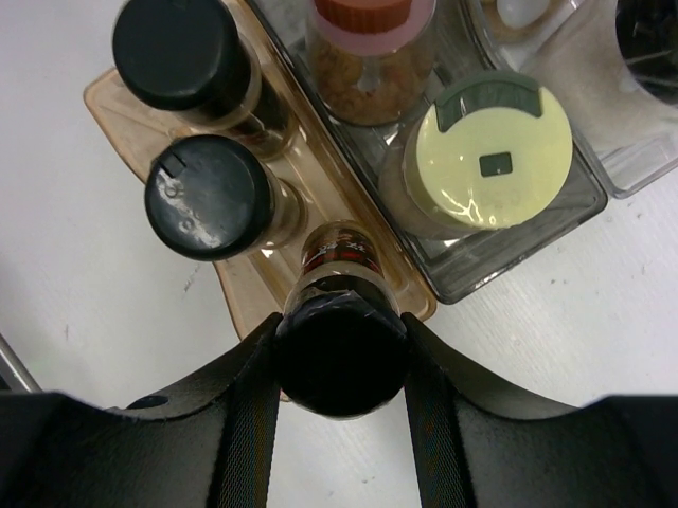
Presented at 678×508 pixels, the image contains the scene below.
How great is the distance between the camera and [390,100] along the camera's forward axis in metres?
0.19

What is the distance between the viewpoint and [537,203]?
121mm

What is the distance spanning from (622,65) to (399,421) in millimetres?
202

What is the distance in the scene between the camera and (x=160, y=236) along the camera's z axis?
0.421 ft

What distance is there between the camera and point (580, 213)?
6.45 inches

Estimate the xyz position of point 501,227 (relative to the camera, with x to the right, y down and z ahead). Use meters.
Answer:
(0.046, -0.010, 0.123)

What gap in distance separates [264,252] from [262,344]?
129 millimetres

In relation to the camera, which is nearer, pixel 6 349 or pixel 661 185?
pixel 661 185

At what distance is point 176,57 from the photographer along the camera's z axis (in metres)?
0.12

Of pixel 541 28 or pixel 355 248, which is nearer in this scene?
pixel 355 248

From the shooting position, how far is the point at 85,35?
234mm

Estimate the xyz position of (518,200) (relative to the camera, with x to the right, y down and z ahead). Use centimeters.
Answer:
(5.0, -1.8, 12.2)

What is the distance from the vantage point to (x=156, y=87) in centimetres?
12.4

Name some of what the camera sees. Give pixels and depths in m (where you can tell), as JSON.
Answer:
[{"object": "clear grey holder", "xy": [509, 265]}, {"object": "amber rack", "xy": [117, 101], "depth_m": 0.176}, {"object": "sixth black-capped jar", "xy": [339, 254], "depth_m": 0.154}]

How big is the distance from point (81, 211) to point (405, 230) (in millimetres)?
195

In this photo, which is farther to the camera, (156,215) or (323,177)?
(323,177)

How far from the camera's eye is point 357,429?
24.5 cm

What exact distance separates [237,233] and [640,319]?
22.7 cm
